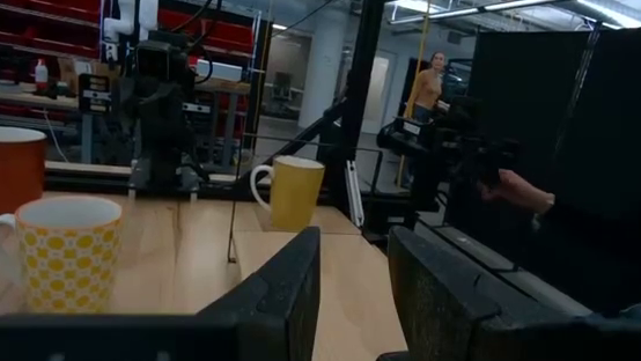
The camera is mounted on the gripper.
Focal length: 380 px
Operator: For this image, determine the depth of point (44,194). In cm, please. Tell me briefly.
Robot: Estimated at 63.3 centimetres.
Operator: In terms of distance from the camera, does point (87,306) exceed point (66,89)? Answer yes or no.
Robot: no
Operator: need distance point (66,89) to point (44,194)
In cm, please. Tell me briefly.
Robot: That's roughly 273.2 centimetres.
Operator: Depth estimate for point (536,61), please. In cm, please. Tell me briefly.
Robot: I'd estimate 276.3 centimetres.
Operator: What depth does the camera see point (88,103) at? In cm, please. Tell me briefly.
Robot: I'd estimate 56.8 centimetres.
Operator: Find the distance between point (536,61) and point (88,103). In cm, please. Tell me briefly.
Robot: Close to 304.7 centimetres.
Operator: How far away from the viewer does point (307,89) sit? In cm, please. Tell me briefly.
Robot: It's 508.9 centimetres away.
